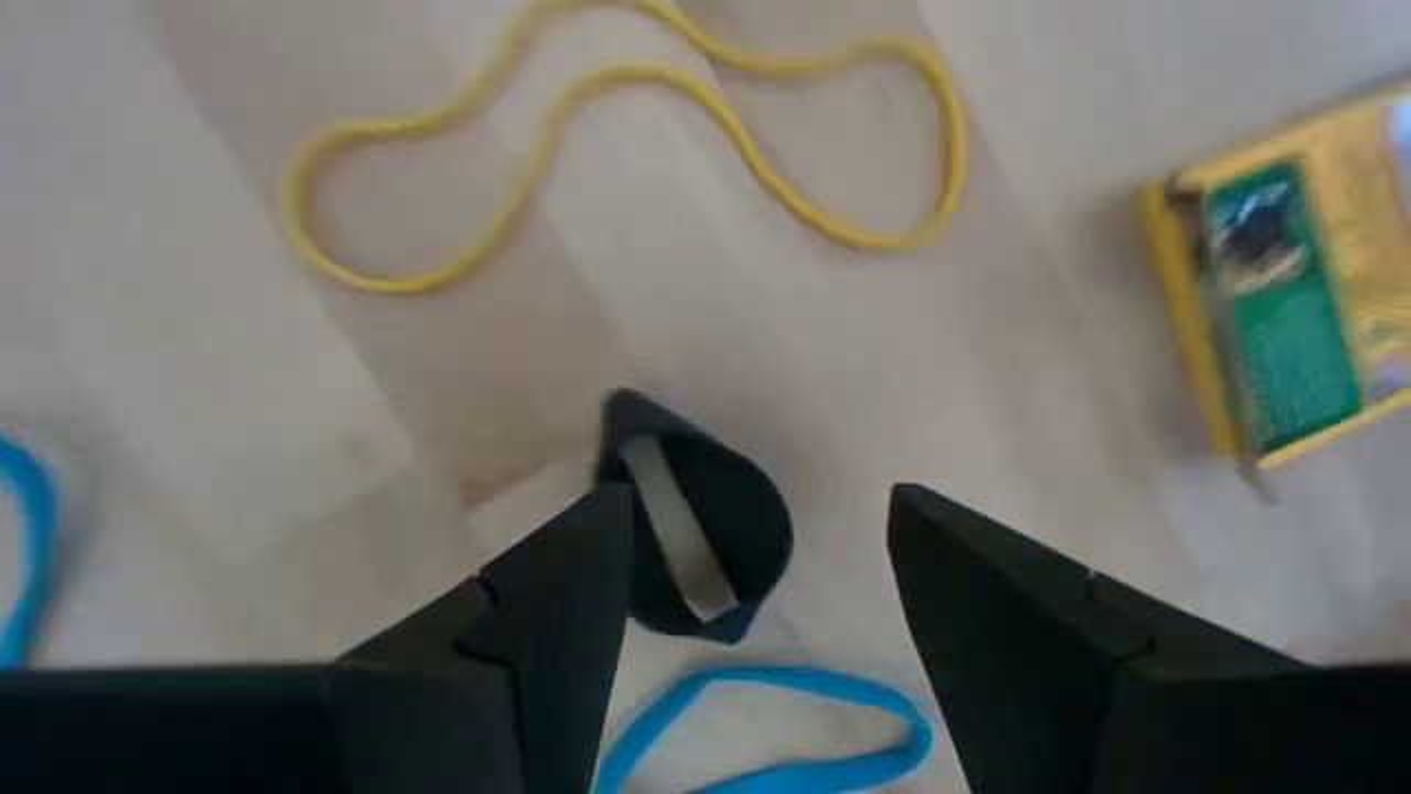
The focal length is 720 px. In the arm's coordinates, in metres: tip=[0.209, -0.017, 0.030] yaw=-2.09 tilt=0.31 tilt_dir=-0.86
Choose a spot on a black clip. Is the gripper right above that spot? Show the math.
Black clip: pixel (688, 541)
Spot straight below the gripper: (729, 464)
Offset right in the image ≈ -0.009 m
Offset up in the image ≈ -0.017 m
Image right, in the arm's axes = (cos(yaw), sin(yaw)) = (cos(-2.09), sin(-2.09)) = (-0.496, -0.868)
Image up, in the arm's axes = (-sin(yaw), cos(yaw)) = (0.868, -0.496)
Move = offset right · image right + offset up · image up = -0.009 · (-0.496, -0.868) + (-0.017) · (0.868, -0.496) = (-0.010, 0.016) m
Goal = tip + move = (0.209, -0.017) + (-0.010, 0.016) = (0.199, -0.001) m
Length of the move = √((-0.010)² + 0.016²) = 0.019 m
Lined up (within 0.02 m)? 0.019 < 0.02, so yes
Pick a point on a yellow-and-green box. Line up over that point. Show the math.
Yellow-and-green box: pixel (1290, 298)
Spot straight below the gripper: (729, 464)
Offset right in the image ≈ 0.128 m
Offset up in the image ≈ 0.036 m
Image right, in the arm's axes = (cos(yaw), sin(yaw)) = (cos(-2.09), sin(-2.09)) = (-0.496, -0.868)
Image up, in the arm's axes = (-sin(yaw), cos(yaw)) = (0.868, -0.496)
Move = offset right · image right + offset up · image up = 0.128 · (-0.496, -0.868) + 0.036 · (0.868, -0.496) = (-0.032, -0.129) m
Goal = tip + move = (0.209, -0.017) + (-0.032, -0.129) = (0.177, -0.146) m
Length of the move = √((-0.032)² + (-0.129)²) = 0.133 m
Lined up to begin with (within 0.02 m)? 0.133 ≥ 0.02, so no
